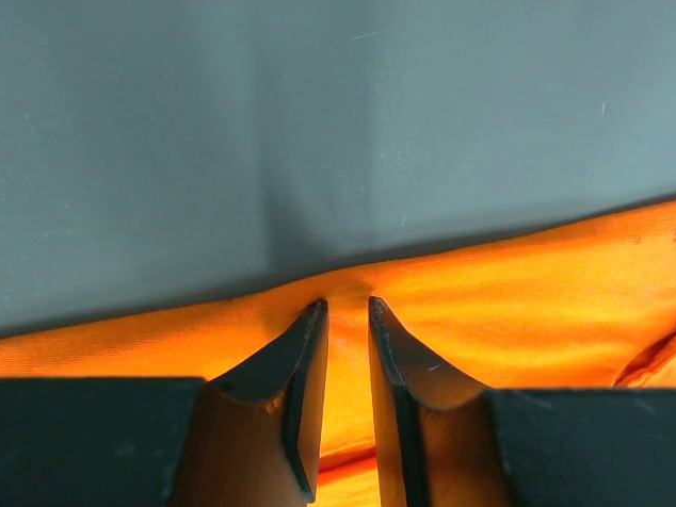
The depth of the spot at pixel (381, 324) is 11.2 centimetres.
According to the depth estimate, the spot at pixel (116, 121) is 10.2 centimetres from the camera.
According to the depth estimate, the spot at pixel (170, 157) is 11.0 centimetres from the camera.
